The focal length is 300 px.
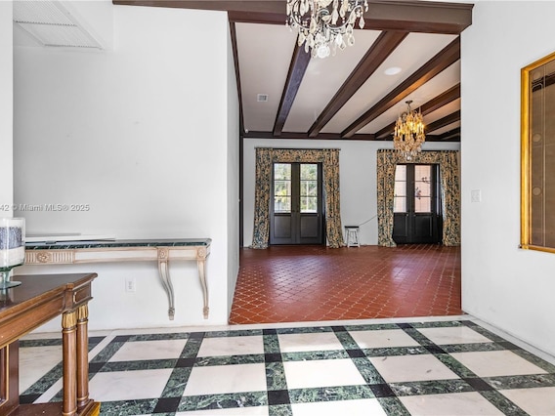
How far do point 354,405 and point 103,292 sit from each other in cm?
232

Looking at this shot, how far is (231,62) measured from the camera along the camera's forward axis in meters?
3.29

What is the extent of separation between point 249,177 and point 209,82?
515 cm

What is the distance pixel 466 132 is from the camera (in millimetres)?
3151

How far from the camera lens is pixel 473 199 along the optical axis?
10.0 ft

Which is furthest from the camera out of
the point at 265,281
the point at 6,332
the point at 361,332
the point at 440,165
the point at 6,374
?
the point at 440,165

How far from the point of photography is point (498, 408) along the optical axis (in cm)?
168

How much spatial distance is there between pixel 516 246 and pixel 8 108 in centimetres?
367

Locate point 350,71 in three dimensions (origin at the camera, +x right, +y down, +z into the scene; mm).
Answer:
(1023, -1916, 4222)

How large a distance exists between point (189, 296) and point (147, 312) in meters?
0.41

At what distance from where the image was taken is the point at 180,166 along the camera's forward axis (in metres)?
2.81

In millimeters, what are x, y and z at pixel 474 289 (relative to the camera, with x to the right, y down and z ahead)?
(1994, 826, 3046)

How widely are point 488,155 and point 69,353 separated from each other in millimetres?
3524

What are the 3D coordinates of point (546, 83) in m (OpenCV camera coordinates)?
(2.09, -0.97, 2.34)

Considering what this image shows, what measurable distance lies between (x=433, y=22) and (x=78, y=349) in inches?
154

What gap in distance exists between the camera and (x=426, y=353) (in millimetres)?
2322

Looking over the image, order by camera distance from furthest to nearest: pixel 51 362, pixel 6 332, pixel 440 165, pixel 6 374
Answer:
pixel 440 165
pixel 51 362
pixel 6 374
pixel 6 332

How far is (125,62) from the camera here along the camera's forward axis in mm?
2771

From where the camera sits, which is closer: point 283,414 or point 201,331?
point 283,414

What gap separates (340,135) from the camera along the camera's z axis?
7.94m

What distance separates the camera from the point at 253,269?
17.3 feet

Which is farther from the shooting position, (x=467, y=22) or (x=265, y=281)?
(x=265, y=281)

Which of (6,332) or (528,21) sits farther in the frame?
(528,21)
